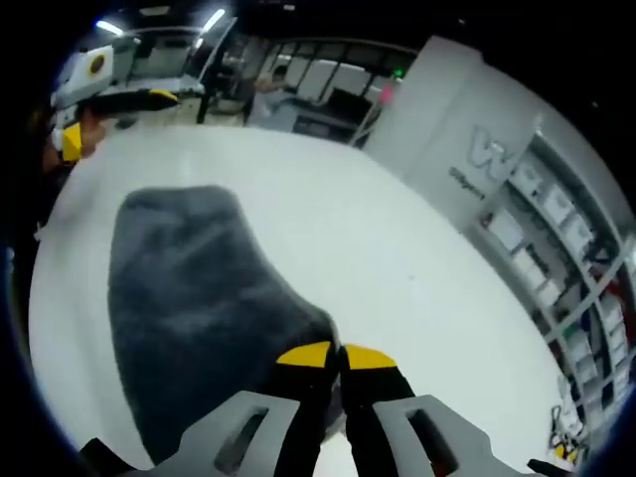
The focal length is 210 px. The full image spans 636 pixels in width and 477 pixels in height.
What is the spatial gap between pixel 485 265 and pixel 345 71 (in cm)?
420.1

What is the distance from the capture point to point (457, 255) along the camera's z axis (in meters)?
0.558

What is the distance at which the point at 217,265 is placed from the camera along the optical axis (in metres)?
0.195

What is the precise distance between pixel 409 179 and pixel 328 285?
8.001 feet

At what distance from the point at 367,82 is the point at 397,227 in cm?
373.7

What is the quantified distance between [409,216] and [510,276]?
2140 millimetres

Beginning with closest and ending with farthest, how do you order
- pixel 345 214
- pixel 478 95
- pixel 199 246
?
pixel 199 246
pixel 345 214
pixel 478 95

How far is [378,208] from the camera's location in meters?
0.527

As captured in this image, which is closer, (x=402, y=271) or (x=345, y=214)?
(x=402, y=271)

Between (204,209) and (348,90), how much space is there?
4080mm

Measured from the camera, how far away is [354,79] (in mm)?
2987

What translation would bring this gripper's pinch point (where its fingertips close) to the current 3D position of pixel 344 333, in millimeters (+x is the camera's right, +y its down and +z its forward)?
(4, 41, 92)

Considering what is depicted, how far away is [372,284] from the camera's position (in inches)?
11.84

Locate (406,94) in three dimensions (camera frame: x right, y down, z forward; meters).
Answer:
(0.941, -1.870, 1.981)

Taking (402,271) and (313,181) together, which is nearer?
(402,271)

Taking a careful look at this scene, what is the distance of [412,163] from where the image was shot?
2245 millimetres

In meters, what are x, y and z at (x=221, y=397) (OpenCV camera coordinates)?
(-0.086, 0.118, 0.118)

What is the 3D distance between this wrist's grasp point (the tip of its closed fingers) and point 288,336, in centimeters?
8.2

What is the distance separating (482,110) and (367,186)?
7.223ft

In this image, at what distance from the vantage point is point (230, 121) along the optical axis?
2.500 meters

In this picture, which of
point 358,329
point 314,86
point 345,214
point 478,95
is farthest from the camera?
point 314,86

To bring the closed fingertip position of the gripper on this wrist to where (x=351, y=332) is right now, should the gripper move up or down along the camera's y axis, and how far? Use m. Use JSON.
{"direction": "down", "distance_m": 0.042}

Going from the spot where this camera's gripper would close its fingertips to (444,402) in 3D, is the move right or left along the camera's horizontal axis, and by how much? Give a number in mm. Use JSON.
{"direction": "right", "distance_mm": 135}

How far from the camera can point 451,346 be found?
268mm

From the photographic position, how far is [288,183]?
424 mm

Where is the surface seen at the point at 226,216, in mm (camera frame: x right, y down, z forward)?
(-130, -38, 237)

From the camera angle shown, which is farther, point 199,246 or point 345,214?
point 345,214
